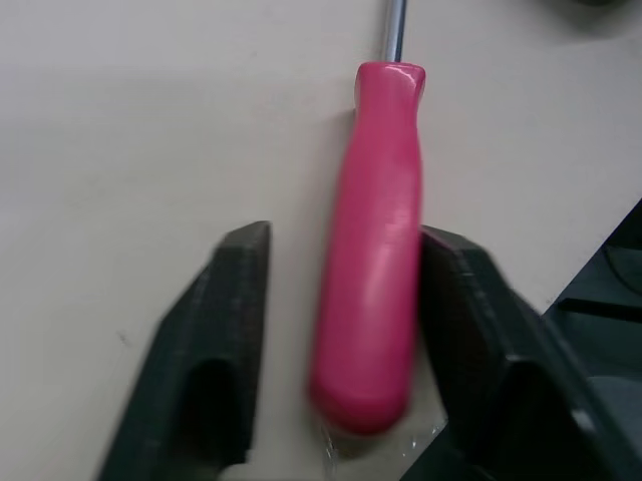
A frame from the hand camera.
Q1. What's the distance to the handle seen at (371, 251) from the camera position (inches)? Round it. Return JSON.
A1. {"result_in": 3}

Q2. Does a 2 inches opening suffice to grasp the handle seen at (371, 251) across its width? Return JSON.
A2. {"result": true}

